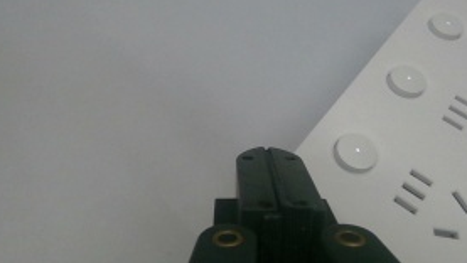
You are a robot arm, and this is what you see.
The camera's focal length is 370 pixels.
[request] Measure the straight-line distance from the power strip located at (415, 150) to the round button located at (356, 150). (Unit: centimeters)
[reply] I'd say 2.3 cm.
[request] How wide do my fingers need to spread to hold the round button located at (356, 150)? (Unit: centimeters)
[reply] 1.6 cm, roughly.
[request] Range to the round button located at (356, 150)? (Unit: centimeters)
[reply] Around 13.0 cm.
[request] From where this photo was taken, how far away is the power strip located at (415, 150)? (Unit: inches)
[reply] I'd estimate 5.2 in.
